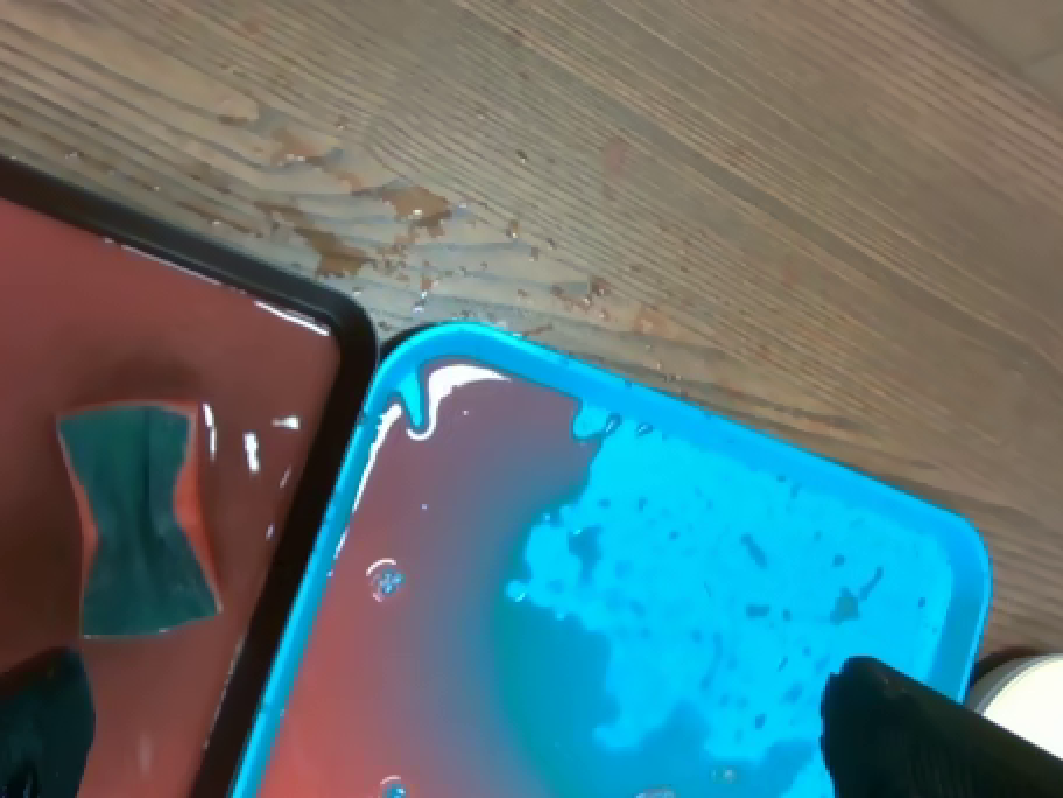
The actual length of the green-and-orange sponge at [138, 519] is close to 0.090 m.
